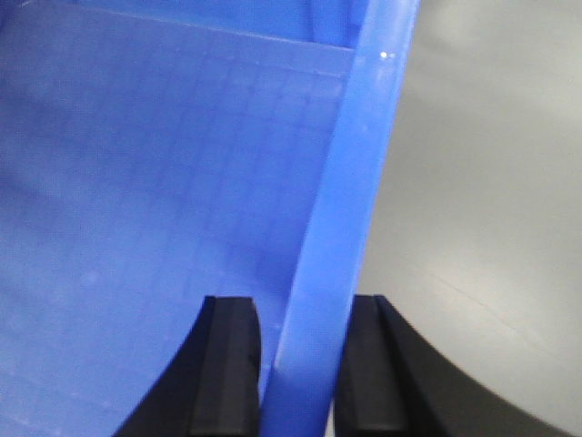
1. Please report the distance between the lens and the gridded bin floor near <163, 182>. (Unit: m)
0.29m.
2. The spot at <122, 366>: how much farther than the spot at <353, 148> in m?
0.11m.
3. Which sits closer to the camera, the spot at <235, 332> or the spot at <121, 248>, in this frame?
The spot at <235, 332>.
